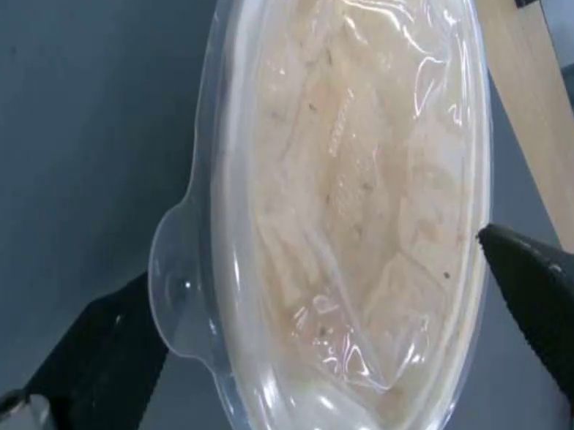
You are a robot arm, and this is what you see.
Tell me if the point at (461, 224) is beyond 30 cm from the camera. Nope
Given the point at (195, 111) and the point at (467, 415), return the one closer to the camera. The point at (195, 111)
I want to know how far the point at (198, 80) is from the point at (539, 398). Approx. 45.6 cm
